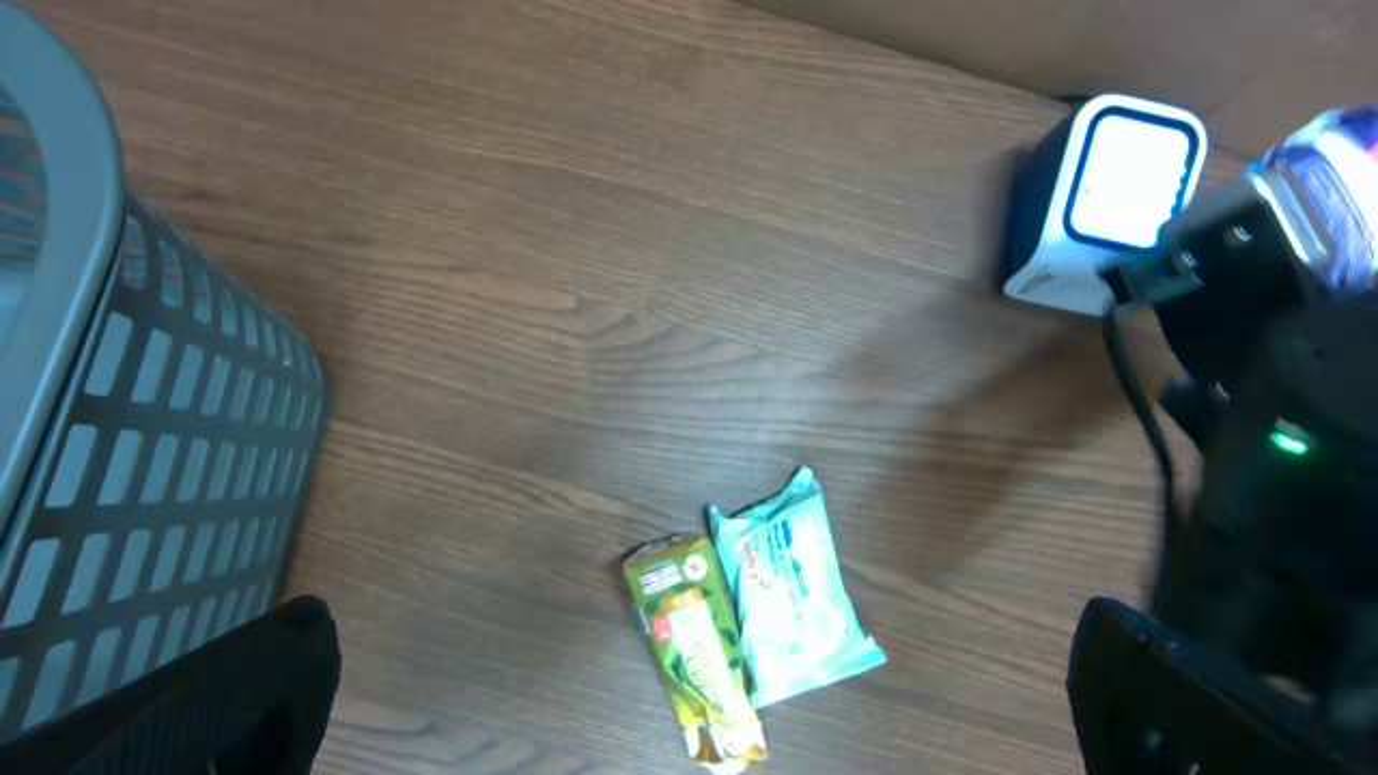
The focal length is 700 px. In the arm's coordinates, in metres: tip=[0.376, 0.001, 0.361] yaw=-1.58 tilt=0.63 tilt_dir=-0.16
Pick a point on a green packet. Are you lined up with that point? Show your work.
Green packet: at (672, 569)
Spot straight below the gripper: (629, 536)
Offset right in the image: about 0.025 m
Offset up in the image: about -0.018 m
Image right, in the arm's axes = (cos(yaw), sin(yaw)) = (cos(-1.58), sin(-1.58)) = (-0.009, -1.000)
Image up, in the arm's axes = (-sin(yaw), cos(yaw)) = (1.000, -0.009)
Move = offset right * image right + offset up * image up = 0.025 * (-0.009, -1.000) + (-0.018) * (1.000, -0.009) = (-0.018, -0.025) m
Goal = tip + move = (0.376, 0.001) + (-0.018, -0.025) = (0.358, -0.024) m
Distance to move = sqrt((-0.018)^2 + (-0.025)^2) = 0.031 m
Lined up (within 0.02 m)? 0.031 >= 0.02, so no
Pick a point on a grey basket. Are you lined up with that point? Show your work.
Grey basket: at (164, 399)
Spot straight below the gripper: (629, 536)
Offset right in the image: about -0.176 m
Offset up in the image: about 0.055 m
Image right, in the arm's axes = (cos(yaw), sin(yaw)) = (cos(-1.58), sin(-1.58)) = (-0.009, -1.000)
Image up, in the arm's axes = (-sin(yaw), cos(yaw)) = (1.000, -0.009)
Move = offset right * image right + offset up * image up = -0.176 * (-0.009, -1.000) + 0.055 * (1.000, -0.009) = (0.057, 0.176) m
Goal = tip + move = (0.376, 0.001) + (0.057, 0.176) = (0.433, 0.177) m
Distance to move = sqrt(0.057^2 + 0.176^2) = 0.185 m
Lined up (within 0.02 m)? 0.185 >= 0.02, so no
